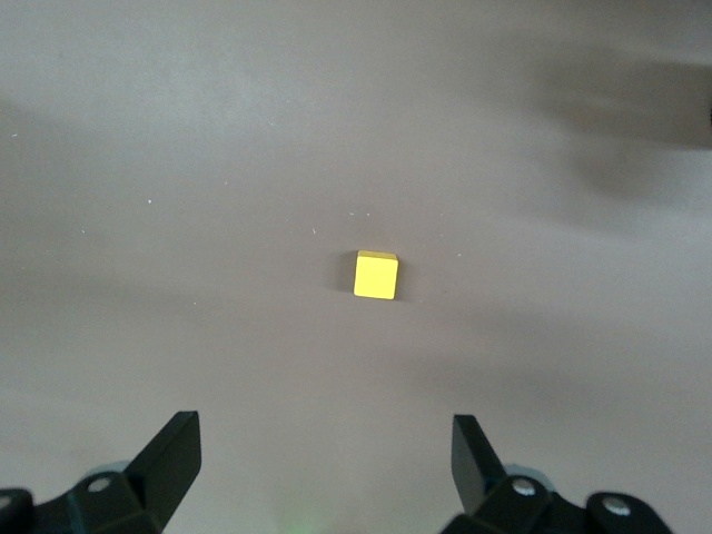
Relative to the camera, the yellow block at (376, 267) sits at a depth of 52.6 centimetres.
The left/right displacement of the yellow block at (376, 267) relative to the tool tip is 3.6 centimetres right.
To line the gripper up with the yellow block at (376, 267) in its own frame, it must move 1.9 centimetres up.
